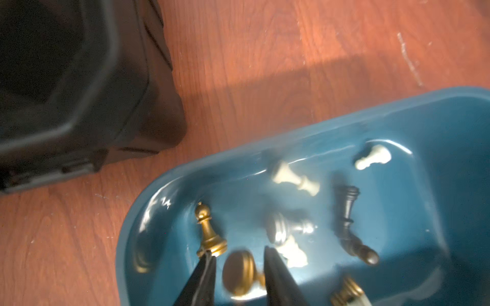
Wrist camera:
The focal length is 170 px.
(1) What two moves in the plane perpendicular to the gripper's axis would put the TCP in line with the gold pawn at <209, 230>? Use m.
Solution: left by 0.027 m and down by 0.028 m
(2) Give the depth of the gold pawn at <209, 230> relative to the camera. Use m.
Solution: 0.142 m
